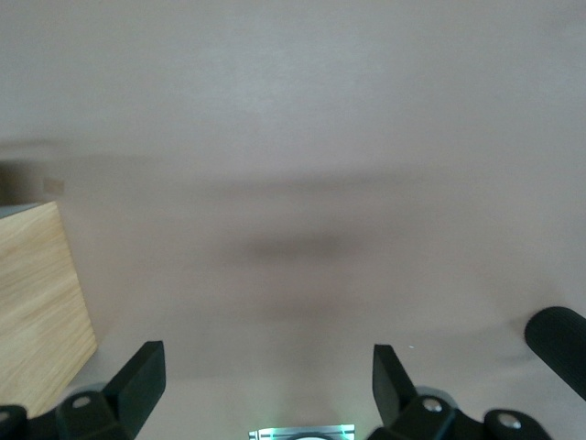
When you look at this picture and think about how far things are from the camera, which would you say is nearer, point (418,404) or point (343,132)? point (418,404)
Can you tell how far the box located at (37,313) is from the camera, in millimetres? 464
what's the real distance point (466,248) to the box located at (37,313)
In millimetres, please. 611
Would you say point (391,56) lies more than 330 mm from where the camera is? yes
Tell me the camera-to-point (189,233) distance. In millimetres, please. 530
